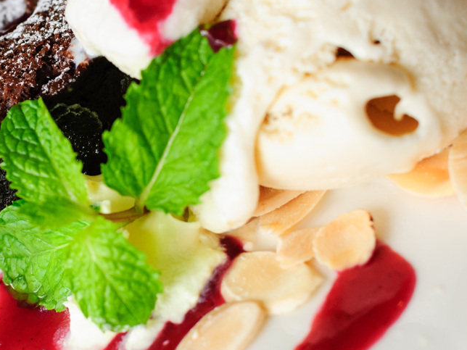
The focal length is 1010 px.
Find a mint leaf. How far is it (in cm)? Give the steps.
Pixel: (171, 127)
Edges: (140, 206), (204, 38)
Span in the image = √((204 − 140)² + (206 − 38)²) = 180 px
Actual span ≈ 2.8 cm
Distance = focal length × actual span / span in the image = 1010 × 2.8 / 180 = 15.7 cm
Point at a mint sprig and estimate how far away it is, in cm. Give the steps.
Pixel: (135, 169)
Edges: (23, 294), (225, 49)
Span in the image = √((225 − 23)² + (294 − 49)²) = 318 px
Actual span ≈ 5.1 cm
Distance = focal length × actual span / span in the image = 1010 × 5.1 / 318 = 16.2 cm
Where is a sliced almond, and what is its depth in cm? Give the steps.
Pixel: (269, 282)
Edges: (223, 277), (318, 285)
Span in the image = √((318 − 223)² + (285 − 277)²) = 95 px
Actual span ≈ 1.6 cm
Distance = focal length × actual span / span in the image = 1010 × 1.6 / 95 = 17.0 cm
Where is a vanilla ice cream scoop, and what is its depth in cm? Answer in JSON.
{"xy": [351, 64], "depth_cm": 15.2}
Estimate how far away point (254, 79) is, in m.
0.15
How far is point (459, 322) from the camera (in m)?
0.15
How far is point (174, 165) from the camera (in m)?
0.16
